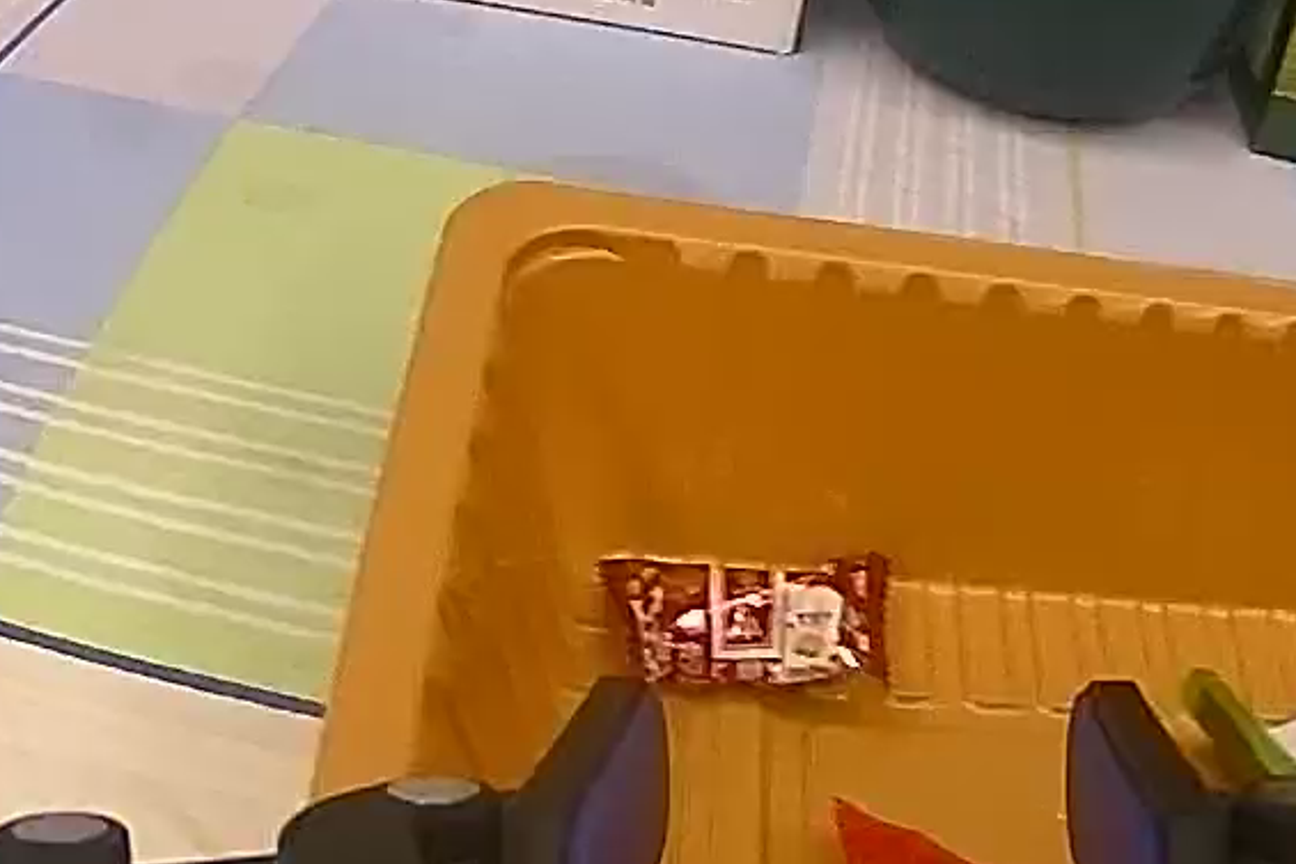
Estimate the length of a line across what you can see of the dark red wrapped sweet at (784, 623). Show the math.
Actual size ≈ 4.7 cm
Edges: (622, 623), (884, 623)
Size in pixels = 884 - 622 = 262 px
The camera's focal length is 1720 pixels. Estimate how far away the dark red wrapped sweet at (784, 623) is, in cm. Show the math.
Depth = focal length · actual size / size in pixels = 1720 · 4.7 / 262 = 30.9 cm
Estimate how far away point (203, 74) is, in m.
0.444
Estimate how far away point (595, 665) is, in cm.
30.5
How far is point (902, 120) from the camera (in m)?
0.496
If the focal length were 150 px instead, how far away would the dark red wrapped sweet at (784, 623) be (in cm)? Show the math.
Depth = focal length · actual size / size in pixels = 150 · 4.7 / 262 = 2.7 cm
